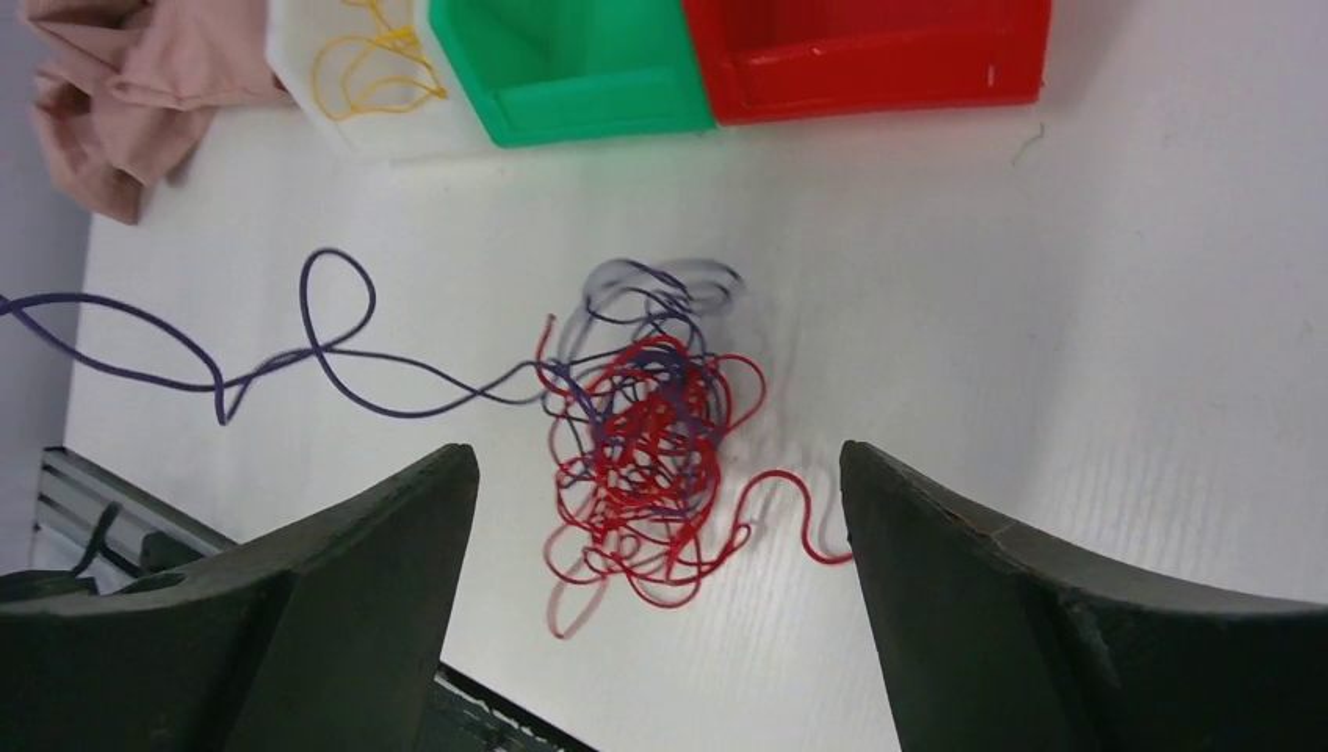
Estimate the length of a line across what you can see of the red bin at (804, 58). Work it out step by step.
Physical size: about 11.9 cm
Edge pixels: (699, 61), (1043, 61)
Size in the image = 1043 - 699 = 344 px
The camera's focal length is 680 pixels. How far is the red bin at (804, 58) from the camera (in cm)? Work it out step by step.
Distance = focal length * physical size / size in the image = 680 * 11.9 / 344 = 23.5 cm
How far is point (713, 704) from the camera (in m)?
0.306
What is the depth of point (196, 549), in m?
0.501
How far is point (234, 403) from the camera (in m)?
0.493
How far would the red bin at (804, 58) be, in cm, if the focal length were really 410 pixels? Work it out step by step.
Distance = focal length * physical size / size in the image = 410 * 11.9 / 344 = 14.2 cm
